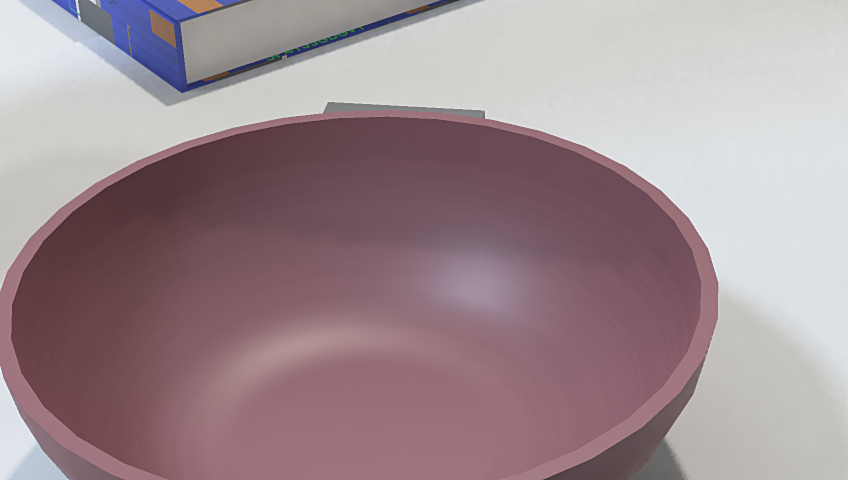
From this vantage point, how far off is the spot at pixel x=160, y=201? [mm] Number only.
340
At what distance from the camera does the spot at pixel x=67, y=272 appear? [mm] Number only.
320
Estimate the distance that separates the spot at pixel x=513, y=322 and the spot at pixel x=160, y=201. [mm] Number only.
76
